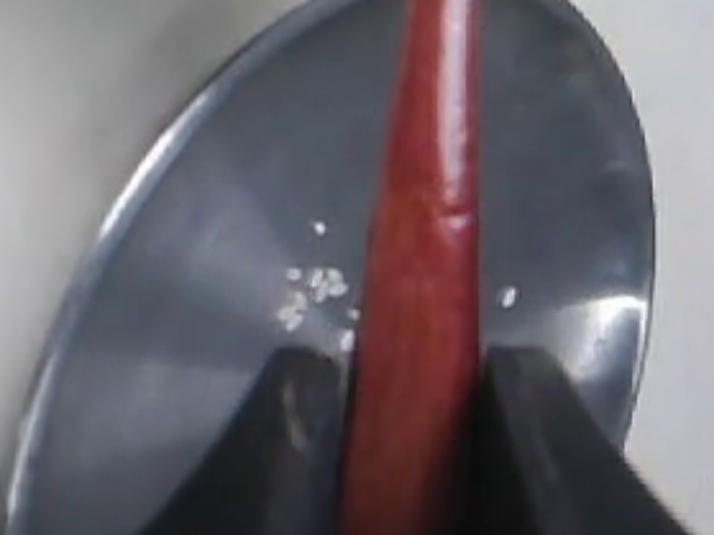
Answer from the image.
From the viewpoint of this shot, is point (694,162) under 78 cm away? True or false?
True

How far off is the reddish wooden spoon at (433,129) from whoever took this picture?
10.6 cm

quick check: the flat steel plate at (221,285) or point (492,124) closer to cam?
The flat steel plate at (221,285)

